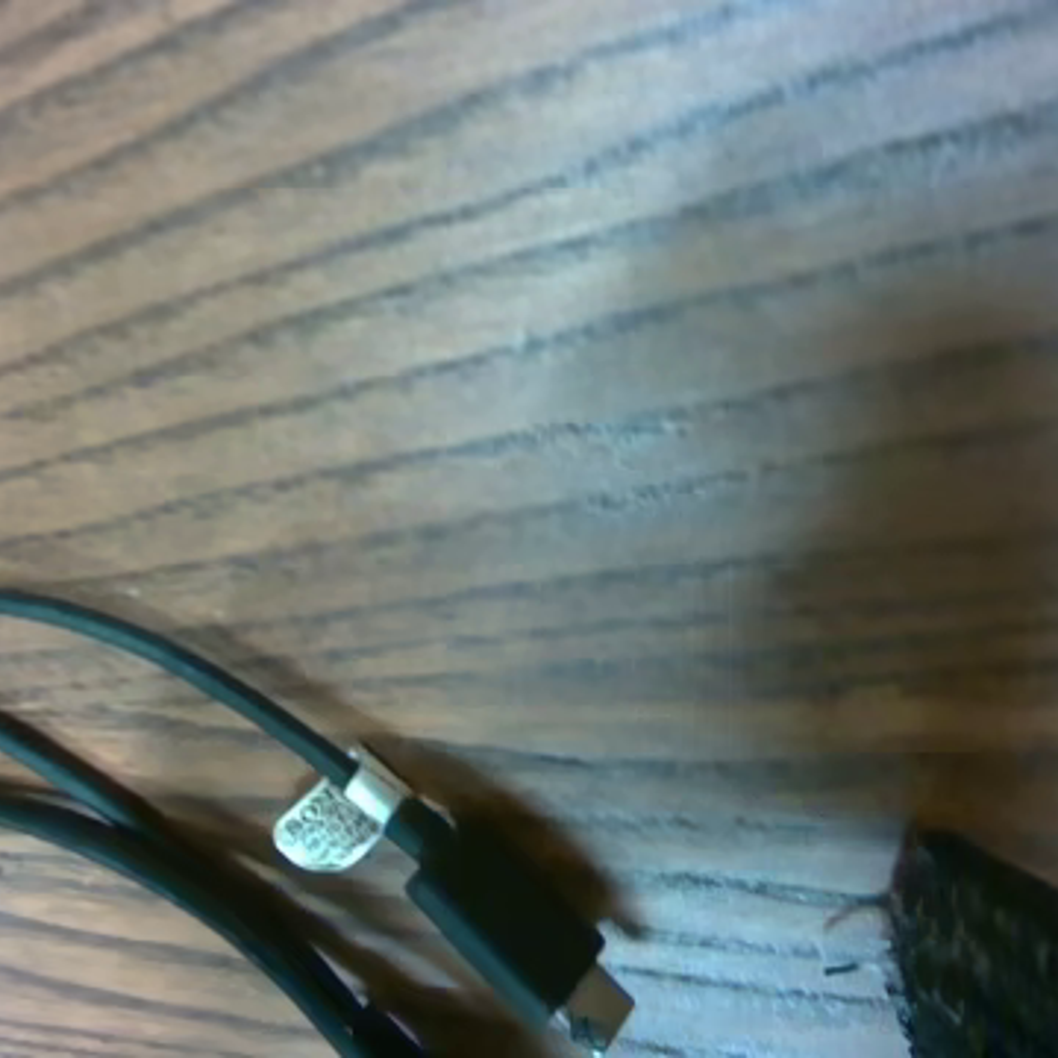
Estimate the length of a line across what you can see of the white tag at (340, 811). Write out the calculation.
Physical span ≈ 1.1 cm
Edge pixels: (316, 785), (374, 847)
Span in the image = √((374 − 316)² + (847 − 785)²) = 85 px
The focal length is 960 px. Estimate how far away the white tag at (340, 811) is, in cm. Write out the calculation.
Depth = focal length × physical span / span in the image = 960 × 1.1 / 85 = 12.4 cm
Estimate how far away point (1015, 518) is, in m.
0.09
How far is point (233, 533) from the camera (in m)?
0.12
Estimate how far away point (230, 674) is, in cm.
12.3
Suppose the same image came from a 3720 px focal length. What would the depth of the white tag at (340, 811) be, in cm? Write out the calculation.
Depth = focal length × physical span / span in the image = 3720 × 1.1 / 85 = 48.1 cm
